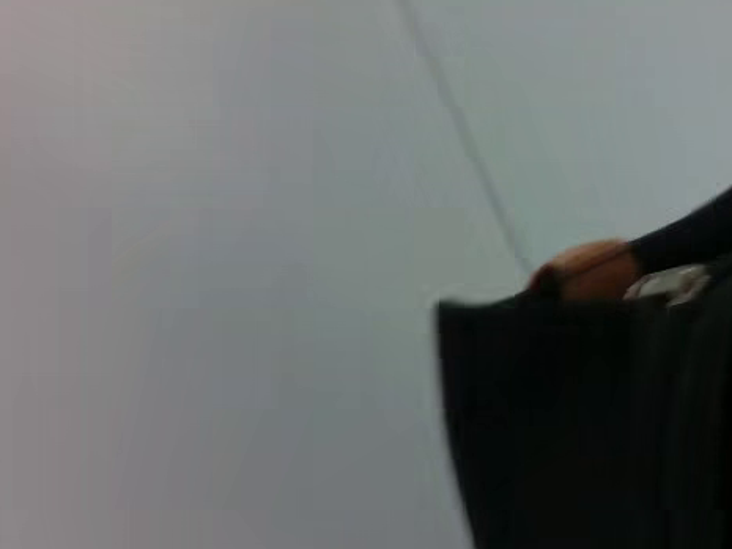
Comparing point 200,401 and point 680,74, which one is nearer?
point 200,401

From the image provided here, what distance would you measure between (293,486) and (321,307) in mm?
103

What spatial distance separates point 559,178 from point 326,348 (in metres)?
0.251

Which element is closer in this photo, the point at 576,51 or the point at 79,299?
the point at 79,299

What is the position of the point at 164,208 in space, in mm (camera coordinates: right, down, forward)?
(-105, -34, 506)

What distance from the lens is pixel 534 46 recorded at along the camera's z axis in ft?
2.313

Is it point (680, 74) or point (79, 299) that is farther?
point (680, 74)

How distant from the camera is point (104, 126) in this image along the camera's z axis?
0.492 metres

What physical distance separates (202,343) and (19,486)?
0.370 feet

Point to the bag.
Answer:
(698, 472)

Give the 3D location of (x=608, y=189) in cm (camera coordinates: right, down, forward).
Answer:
(18.9, -6.6, 74.1)

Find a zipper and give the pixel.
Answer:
[672,283]

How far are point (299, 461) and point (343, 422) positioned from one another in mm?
37

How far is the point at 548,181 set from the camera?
69.8cm

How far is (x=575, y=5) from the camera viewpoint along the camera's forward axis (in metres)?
0.742

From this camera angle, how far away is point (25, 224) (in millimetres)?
464

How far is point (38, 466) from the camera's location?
45.7 centimetres

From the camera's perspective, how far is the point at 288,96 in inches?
22.13

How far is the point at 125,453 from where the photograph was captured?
1.581ft
